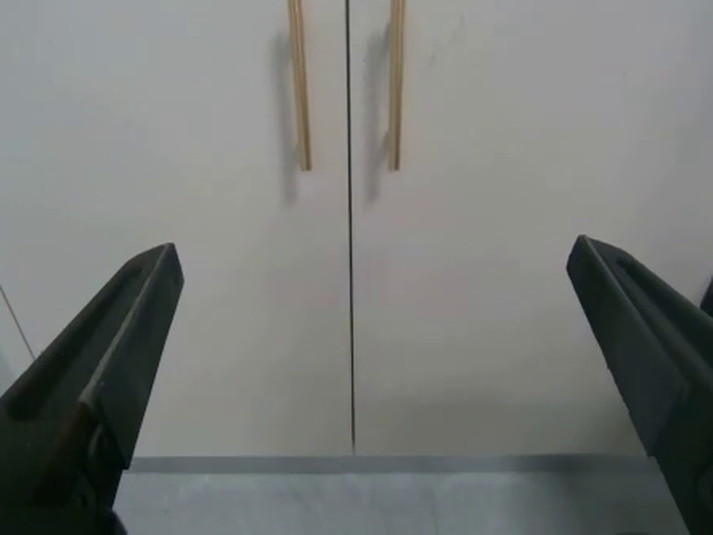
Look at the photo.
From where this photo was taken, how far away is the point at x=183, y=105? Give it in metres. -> 0.491 metres
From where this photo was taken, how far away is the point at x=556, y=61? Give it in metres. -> 0.476 metres
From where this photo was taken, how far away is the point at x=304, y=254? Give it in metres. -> 0.584 metres
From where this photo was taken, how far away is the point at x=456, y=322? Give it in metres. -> 0.642 metres
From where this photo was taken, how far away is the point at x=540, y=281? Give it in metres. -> 0.610 metres
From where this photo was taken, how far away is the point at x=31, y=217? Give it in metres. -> 0.552 metres
